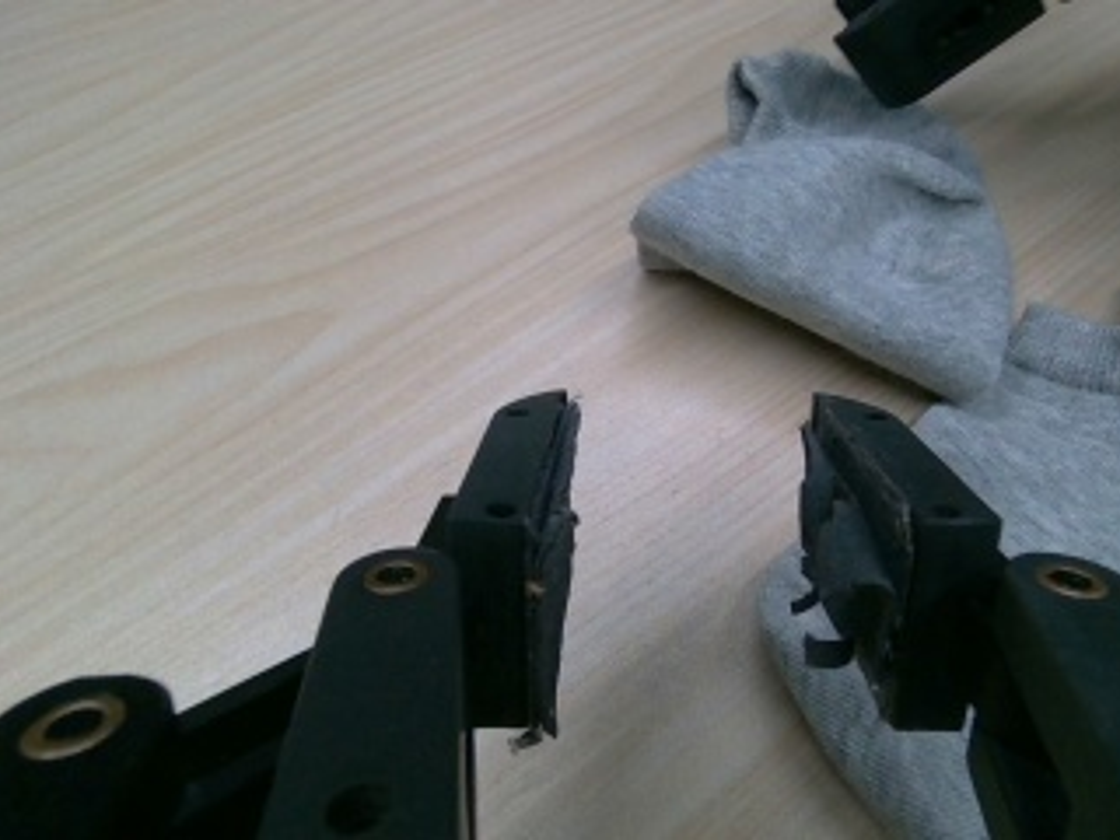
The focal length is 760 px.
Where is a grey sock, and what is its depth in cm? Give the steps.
Location: (834, 218)
Endpoints: (716, 154), (1011, 283)
Apparent size = sqrt((1011 - 716)**2 + (283 - 154)**2) = 322 px
Actual size ~ 7.1 cm
Depth = focal length * actual size / apparent size = 760 * 7.1 / 322 = 16.8 cm
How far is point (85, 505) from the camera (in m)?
0.149
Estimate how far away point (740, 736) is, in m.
0.124
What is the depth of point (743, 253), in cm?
15.7
